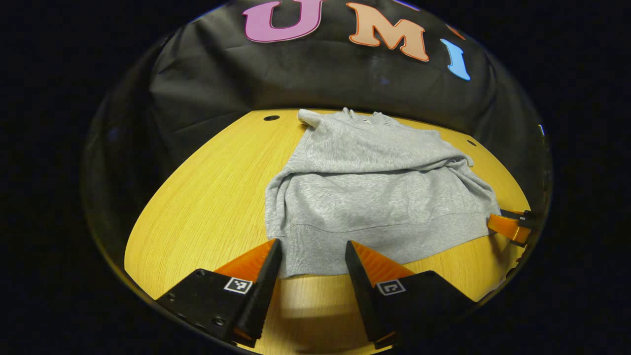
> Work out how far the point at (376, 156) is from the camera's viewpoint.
about 23.5 centimeters
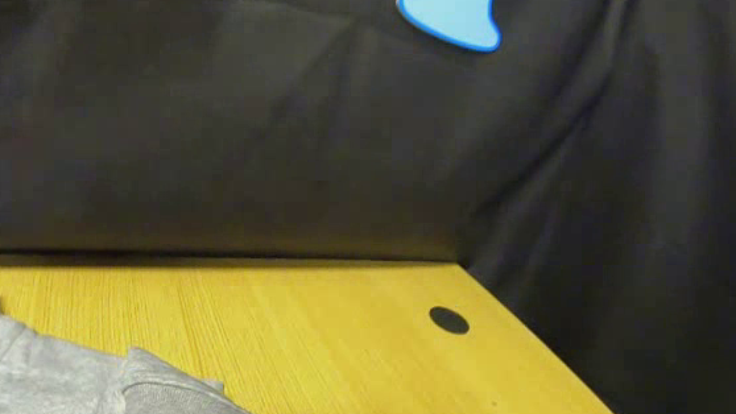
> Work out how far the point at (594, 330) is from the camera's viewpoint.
about 66.4 centimeters
